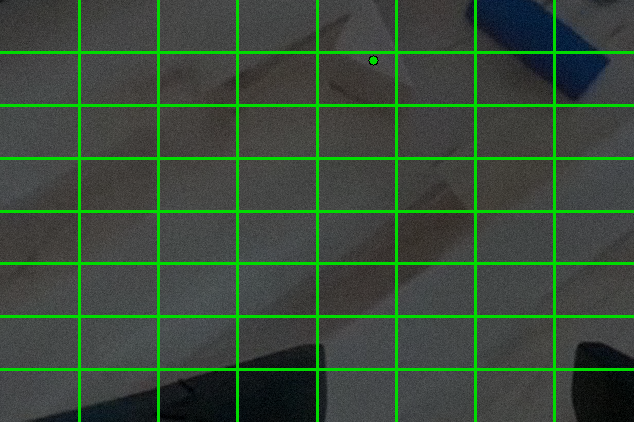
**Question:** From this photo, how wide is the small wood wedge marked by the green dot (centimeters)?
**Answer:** 3

